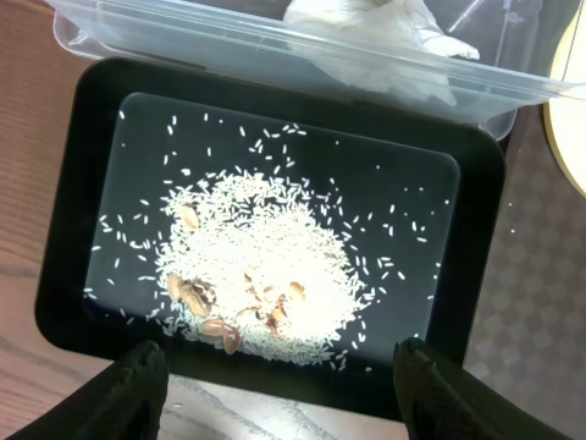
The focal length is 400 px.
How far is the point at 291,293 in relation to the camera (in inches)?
11.01

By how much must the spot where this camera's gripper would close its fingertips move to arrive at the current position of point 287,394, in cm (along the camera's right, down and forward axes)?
(0.1, 8.1, 16.7)

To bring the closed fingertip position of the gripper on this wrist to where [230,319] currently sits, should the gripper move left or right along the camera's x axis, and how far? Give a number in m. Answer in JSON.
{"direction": "left", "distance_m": 0.040}

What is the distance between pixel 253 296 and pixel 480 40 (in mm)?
239

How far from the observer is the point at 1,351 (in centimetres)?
28.4

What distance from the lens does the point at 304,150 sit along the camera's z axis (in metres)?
0.281

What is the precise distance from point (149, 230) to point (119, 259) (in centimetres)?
3.1

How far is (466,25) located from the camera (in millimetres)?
280

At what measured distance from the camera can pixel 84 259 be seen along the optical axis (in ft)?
0.910

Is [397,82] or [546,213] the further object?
[546,213]

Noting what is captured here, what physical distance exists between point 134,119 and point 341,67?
0.495 feet

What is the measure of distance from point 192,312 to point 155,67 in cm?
16.6

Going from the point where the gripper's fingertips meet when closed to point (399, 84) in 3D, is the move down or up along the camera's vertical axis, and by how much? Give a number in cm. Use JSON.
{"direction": "up", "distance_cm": 11.4}

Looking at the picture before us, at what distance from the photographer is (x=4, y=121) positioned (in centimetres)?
28.2

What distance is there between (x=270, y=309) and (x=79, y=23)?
22.1 cm

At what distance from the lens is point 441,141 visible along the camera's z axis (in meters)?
0.272

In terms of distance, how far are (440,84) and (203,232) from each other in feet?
0.579

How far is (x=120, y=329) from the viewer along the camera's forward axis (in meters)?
0.280

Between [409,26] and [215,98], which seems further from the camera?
[215,98]

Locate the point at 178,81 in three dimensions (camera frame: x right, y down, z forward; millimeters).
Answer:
(-76, -93, 261)

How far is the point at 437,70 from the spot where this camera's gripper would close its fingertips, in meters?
0.158

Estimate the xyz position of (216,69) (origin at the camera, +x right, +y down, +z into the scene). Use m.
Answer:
(-0.051, -0.100, 0.261)

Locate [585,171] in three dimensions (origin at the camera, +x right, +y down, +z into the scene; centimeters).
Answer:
(20.4, -3.4, 28.3)

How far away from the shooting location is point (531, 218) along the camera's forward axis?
0.286 m
